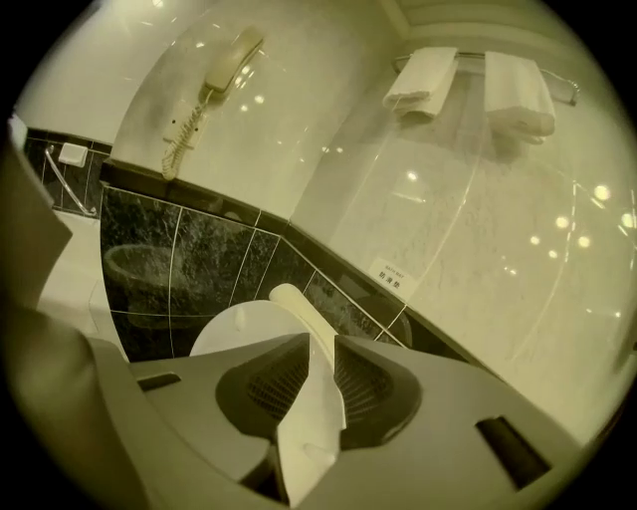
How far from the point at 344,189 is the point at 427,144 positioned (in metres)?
0.238

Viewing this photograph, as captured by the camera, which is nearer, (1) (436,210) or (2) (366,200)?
(1) (436,210)

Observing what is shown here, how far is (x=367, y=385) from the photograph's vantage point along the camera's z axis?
0.211 ft

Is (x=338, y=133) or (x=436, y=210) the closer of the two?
(x=436, y=210)

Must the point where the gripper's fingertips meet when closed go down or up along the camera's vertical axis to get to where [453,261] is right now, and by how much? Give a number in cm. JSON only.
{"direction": "up", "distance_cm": 4.8}

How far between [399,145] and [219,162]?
46.4 centimetres

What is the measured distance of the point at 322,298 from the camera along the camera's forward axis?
38.7cm

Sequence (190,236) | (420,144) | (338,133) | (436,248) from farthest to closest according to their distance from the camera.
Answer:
(338,133) > (190,236) > (420,144) > (436,248)

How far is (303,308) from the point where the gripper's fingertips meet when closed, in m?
0.258

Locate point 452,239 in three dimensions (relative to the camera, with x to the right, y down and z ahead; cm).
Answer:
(23.9, -3.4, 21.7)

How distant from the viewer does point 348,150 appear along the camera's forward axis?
401mm

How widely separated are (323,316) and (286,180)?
0.433 m

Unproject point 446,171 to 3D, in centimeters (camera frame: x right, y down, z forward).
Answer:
(25.8, -17.7, 22.5)

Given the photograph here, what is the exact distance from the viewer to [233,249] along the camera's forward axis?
463 millimetres

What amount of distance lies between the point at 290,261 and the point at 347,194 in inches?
11.05

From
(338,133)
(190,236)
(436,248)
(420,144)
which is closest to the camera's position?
(436,248)

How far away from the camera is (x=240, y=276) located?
1.744 feet

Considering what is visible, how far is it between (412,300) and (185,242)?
589mm

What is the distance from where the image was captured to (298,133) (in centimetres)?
38.9

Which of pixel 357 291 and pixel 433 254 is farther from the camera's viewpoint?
pixel 357 291

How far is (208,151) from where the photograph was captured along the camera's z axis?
0.915 ft

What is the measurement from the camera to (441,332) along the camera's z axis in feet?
0.676

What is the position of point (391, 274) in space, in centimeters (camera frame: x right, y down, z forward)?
(14.5, 3.2, 28.5)

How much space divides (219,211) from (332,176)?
1.165ft

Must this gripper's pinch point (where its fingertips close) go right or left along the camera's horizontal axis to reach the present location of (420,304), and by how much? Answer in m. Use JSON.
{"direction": "right", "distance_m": 0.193}

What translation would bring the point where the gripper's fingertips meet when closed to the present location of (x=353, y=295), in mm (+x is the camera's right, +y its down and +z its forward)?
(85, 31, 225)

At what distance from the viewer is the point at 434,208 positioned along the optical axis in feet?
0.793
